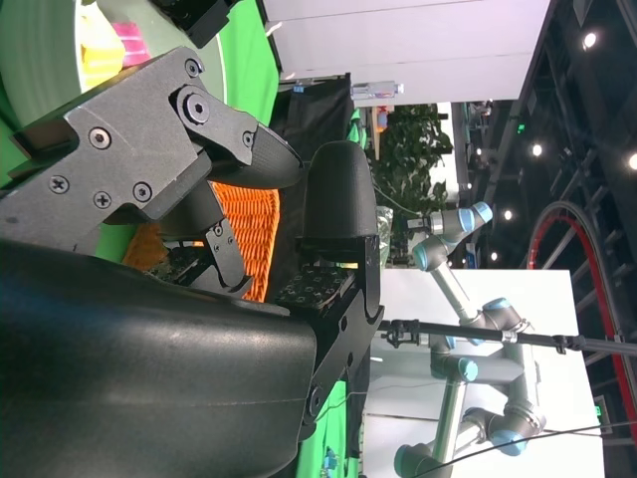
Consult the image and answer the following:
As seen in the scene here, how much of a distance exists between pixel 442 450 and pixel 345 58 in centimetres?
253.4

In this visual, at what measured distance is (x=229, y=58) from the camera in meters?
0.598

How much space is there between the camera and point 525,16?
232.5 centimetres

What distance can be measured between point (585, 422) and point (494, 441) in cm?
51.0

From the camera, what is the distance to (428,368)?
65.82 inches

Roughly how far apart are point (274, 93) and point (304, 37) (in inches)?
85.87

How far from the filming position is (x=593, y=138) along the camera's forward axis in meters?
4.583

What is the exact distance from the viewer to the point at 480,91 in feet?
9.556

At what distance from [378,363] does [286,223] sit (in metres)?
0.939

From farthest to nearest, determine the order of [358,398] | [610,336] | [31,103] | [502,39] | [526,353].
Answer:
[610,336] > [502,39] > [526,353] > [358,398] > [31,103]

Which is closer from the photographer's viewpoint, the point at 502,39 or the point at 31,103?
the point at 31,103

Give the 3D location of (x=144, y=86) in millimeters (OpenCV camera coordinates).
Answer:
(-46, -39, 98)

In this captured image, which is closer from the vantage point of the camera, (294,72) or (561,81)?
(294,72)

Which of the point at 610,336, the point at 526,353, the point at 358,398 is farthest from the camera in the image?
the point at 610,336

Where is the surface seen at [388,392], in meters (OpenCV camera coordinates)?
(0.322, 0.765, 1.904)

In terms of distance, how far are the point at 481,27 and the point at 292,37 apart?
4.111 ft

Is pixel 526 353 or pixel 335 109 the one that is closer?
pixel 335 109

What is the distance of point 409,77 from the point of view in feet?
9.455

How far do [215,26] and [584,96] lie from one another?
5.553 metres

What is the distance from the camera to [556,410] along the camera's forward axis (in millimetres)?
1730

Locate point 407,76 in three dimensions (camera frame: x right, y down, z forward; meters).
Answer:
(0.628, -1.206, 2.875)

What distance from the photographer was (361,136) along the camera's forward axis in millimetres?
1320

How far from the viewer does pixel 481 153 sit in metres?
6.118
